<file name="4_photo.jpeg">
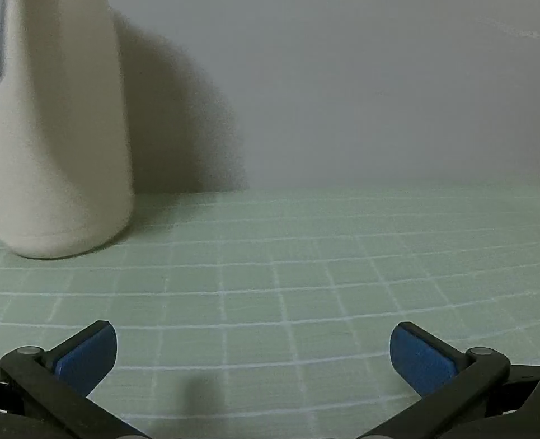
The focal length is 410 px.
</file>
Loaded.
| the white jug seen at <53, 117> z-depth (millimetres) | 253 |
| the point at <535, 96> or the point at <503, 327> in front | point at <503, 327> |
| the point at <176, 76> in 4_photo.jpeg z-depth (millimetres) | 399 |
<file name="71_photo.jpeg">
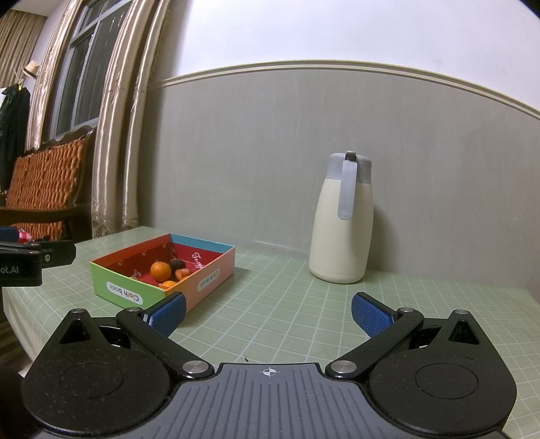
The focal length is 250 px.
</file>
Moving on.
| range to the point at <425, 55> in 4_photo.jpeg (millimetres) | 409 |
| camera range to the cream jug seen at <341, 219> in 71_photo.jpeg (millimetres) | 480 |
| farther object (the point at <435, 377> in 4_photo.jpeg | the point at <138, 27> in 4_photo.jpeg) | point at <138, 27> in 4_photo.jpeg |
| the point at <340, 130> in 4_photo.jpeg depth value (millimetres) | 437 |
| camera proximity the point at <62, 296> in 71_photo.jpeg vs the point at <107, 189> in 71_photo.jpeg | point at <62, 296> in 71_photo.jpeg |
